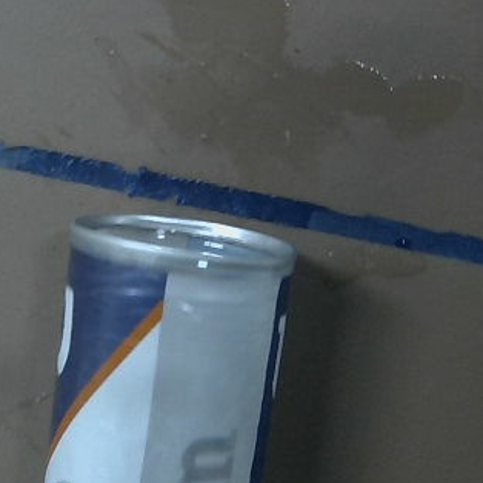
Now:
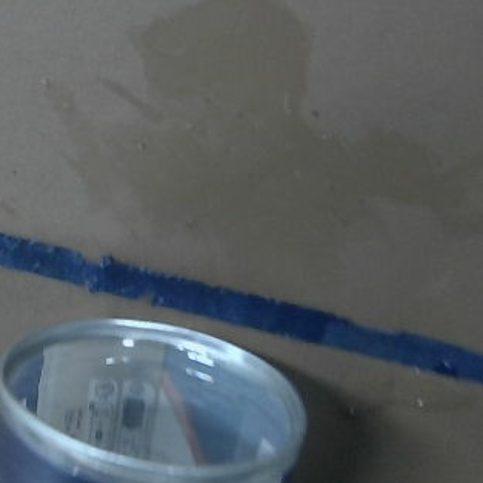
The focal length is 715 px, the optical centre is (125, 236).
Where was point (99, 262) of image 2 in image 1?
[136, 172]
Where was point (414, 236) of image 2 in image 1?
[373, 140]
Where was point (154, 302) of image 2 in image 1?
[178, 202]
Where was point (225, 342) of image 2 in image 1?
[233, 227]
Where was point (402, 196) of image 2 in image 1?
[362, 110]
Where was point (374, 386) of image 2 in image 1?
[350, 261]
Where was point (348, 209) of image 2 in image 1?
[323, 122]
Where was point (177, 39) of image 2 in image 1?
[193, 0]
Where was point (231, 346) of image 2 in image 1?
[238, 229]
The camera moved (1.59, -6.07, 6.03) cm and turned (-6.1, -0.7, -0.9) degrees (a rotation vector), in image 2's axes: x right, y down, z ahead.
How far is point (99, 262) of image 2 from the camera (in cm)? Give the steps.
In image 1: (136, 172)
Lens distortion: small
Without the rotation = (136, 172) rotated by (6.1, 0.7, 0.9) degrees = (147, 94)
Shift in y = 94 - 262 = -168 px
Pixels from centre = 94 - 236 = -142 px
Depth = (focal length * move down - pixels from centre * move ahead) / shift = (715 * (-6.07) - (-142) * 6.03) / (-168) = (-4340.05 - (-856.26)) / (-168) = -3483.79 / (-168) = 20.7 cm
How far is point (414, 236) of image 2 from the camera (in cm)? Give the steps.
In image 1: (373, 140)
Lens distortion: small
Without the rotation = (373, 140) rotated by (6.1, 0.7, 0.9) degrees = (390, 65)
Shift in y = 65 - 236 = -171 px
Pixels from centre = 65 - 236 = -171 px
Depth = (focal length * move down - pixels from centre * move ahead) / shift = (715 * (-6.07) - (-171) * 6.03) / (-171) = (-4340.05 - (-1031.13)) / (-171) = -3308.92 / (-171) = 19.4 cm
